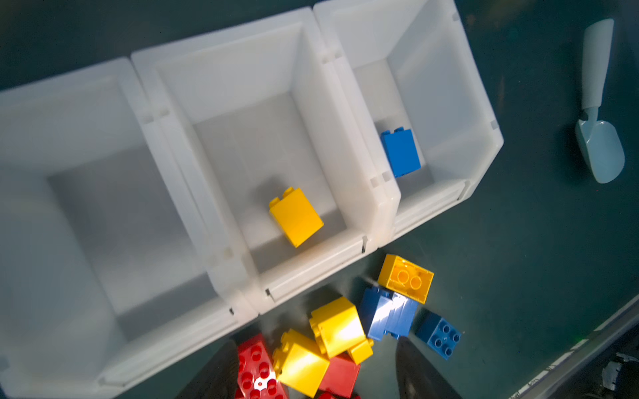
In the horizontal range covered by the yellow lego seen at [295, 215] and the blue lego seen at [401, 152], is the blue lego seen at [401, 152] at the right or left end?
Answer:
right
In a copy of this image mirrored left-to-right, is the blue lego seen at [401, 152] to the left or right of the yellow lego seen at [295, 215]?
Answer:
left
